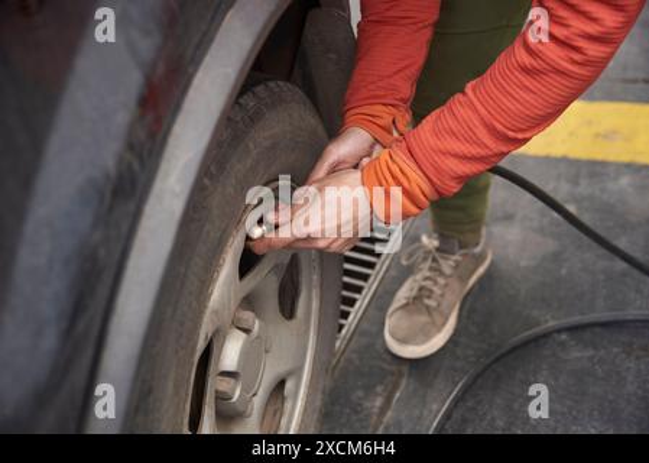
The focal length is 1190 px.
**Question:** Can the hand, opened 1.1 feet, get around the car tire at (204, 243)? Yes or no?
**Answer:** Yes.

**Question:** quick check: the wheel rim at (256, 342) or the beige sneaker at (432, 295) closer to cam?
**Answer:** The wheel rim.

**Question:** Is the breadth of the beige sneaker at (432, 295) smaller than 0.17 feet? Yes or no?
**Answer:** No.

**Question:** i need the depth for the car tire at (204, 243)
Report lengths in feet. Roughly is fine. Say it as you would aloud.
**Answer:** Five feet.

